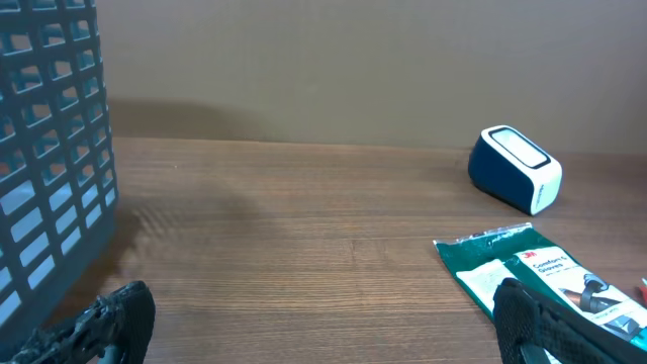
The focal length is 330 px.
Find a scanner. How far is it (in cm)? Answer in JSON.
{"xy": [513, 169], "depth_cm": 45.1}
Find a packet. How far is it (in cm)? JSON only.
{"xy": [535, 273], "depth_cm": 33.1}
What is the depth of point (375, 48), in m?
0.552
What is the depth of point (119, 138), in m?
0.592
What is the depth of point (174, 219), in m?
0.399
